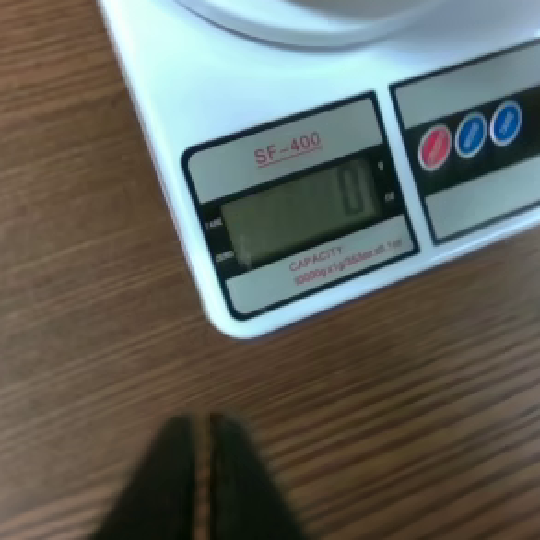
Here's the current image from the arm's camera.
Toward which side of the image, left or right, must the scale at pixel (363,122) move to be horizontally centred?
Left
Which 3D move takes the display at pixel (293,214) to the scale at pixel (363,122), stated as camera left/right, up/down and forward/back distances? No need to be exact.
Right: 23 mm / up: 30 mm / forward: 4 mm
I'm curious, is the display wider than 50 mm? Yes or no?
No
